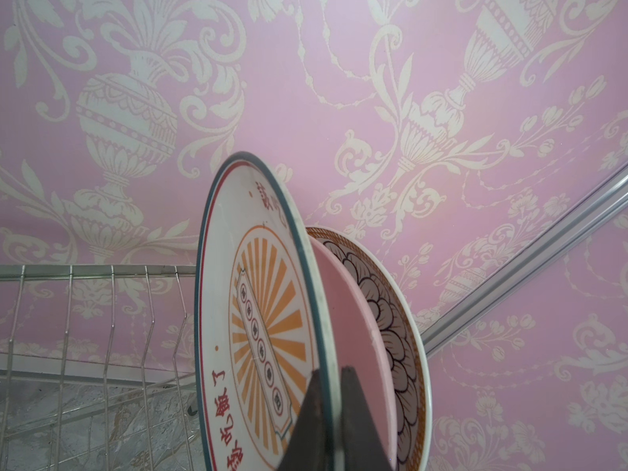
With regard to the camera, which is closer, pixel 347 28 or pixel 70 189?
pixel 347 28

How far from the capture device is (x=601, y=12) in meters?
0.25

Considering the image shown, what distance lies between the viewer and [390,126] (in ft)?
0.99

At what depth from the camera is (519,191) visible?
381 millimetres

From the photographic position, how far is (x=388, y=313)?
164mm

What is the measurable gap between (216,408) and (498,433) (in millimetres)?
504

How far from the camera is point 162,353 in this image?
0.48 metres

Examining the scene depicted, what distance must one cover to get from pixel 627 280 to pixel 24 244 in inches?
31.16

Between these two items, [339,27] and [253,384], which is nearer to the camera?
[253,384]

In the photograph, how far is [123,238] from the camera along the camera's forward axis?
344mm

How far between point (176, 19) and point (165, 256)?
254 mm

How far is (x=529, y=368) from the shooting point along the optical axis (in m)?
0.43

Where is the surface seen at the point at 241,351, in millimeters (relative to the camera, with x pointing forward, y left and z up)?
(176, 45, -69)

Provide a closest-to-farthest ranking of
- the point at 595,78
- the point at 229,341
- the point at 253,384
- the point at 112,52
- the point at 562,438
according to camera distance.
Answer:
the point at 253,384 → the point at 229,341 → the point at 112,52 → the point at 595,78 → the point at 562,438

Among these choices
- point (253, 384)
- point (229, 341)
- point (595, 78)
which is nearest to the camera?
point (253, 384)

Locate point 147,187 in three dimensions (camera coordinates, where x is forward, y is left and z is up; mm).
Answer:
(310, 183, 51)

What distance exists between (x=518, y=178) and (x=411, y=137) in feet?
0.62

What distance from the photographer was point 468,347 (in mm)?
527

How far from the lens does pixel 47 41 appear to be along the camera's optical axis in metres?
0.23

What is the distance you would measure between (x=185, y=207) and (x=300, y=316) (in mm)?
260

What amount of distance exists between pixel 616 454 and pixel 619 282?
21.4cm

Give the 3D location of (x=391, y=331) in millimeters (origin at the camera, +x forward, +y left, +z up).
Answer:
(161, -48, -55)

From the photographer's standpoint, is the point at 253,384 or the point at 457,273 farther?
the point at 457,273
